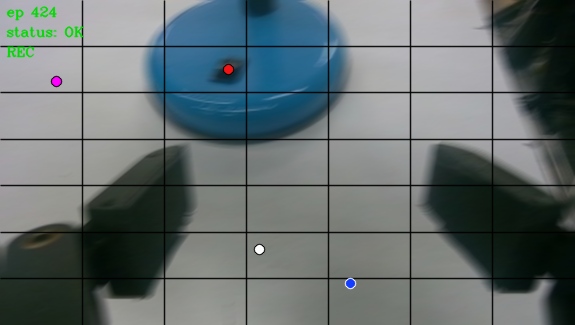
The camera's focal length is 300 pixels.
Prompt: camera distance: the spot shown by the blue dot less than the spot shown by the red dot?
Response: yes

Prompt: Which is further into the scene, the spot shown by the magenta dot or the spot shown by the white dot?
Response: the spot shown by the magenta dot

